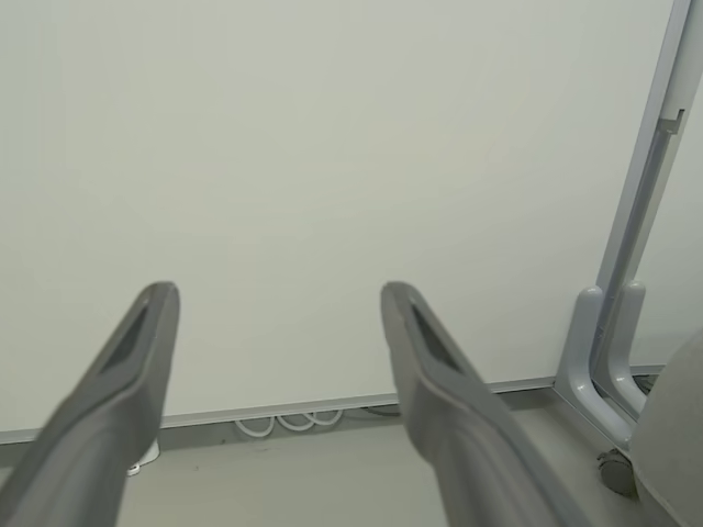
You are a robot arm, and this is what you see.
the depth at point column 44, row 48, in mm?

Somewhere near 509 mm.

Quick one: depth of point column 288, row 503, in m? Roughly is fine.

Roughly 0.72 m from the viewpoint.

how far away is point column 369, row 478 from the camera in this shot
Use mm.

Roughly 774 mm.

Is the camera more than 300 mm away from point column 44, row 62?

yep

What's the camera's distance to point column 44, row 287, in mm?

Roughly 607 mm from the viewpoint.

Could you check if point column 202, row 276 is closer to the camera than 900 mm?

yep

